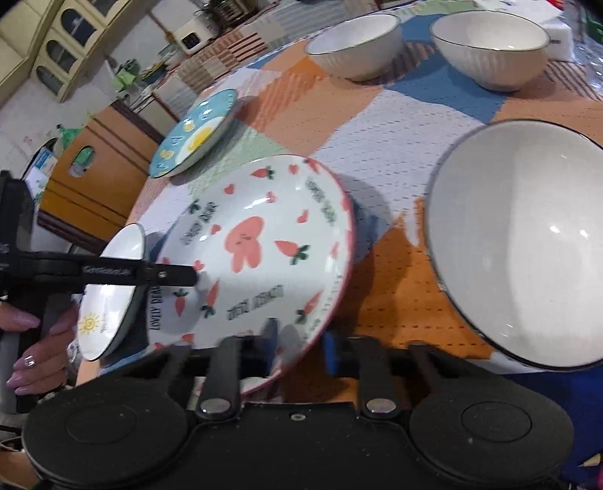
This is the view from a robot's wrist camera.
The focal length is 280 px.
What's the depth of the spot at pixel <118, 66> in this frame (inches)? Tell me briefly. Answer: 57.7 inches, roughly.
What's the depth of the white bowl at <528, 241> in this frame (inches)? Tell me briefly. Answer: 4.7 inches, roughly.
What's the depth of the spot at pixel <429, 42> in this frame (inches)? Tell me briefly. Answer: 9.9 inches, roughly.
